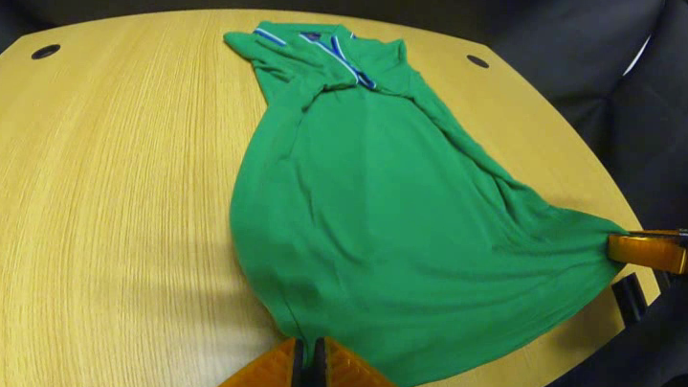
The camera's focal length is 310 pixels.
The photo places point column 406, row 374 at a depth of 150mm.
The camera sees point column 342, row 120 at a depth of 270mm.
In this image, the depth of point column 247, row 54 is roughly 305mm.
In camera coordinates, point column 512, row 327 has a depth of 186mm.
Point column 410, row 378 has a depth from the camera of 149mm.
The camera depth at point column 407, row 111 is 304mm.
